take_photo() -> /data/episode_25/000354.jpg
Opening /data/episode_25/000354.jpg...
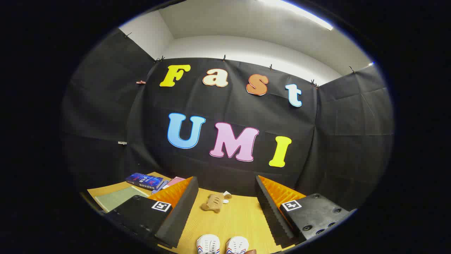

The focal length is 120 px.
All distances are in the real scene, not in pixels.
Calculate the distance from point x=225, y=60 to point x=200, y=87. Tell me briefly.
My estimate is 445 millimeters.
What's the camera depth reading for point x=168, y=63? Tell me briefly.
1056 millimeters or so.
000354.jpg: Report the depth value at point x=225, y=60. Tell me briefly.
It's about 995 millimeters away.
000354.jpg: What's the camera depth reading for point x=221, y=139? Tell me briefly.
906 millimeters or so.
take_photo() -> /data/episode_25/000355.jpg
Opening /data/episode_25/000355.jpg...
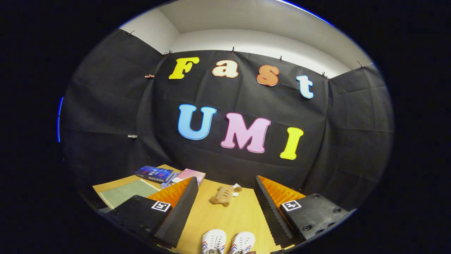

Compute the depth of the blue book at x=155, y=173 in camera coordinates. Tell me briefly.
624 millimeters from the camera.
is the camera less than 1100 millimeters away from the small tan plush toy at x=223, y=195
Yep.
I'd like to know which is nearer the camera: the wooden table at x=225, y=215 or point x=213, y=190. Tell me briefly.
The wooden table at x=225, y=215, I think.
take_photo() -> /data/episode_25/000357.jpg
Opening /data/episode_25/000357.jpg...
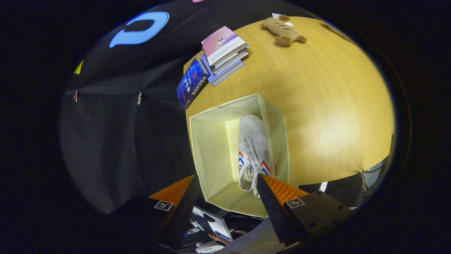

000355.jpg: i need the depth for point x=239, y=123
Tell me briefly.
That's 888 millimeters.
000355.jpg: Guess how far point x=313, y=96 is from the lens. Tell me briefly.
811 millimeters from the camera.
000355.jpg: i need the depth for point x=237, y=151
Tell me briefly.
Its depth is about 888 millimeters.
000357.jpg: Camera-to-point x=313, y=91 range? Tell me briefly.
Somewhere near 196 millimeters.
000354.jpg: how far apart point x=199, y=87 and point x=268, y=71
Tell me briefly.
Roughly 707 millimeters.
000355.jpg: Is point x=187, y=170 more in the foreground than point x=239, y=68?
Yep.
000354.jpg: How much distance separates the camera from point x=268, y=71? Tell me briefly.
Approximately 953 millimeters.
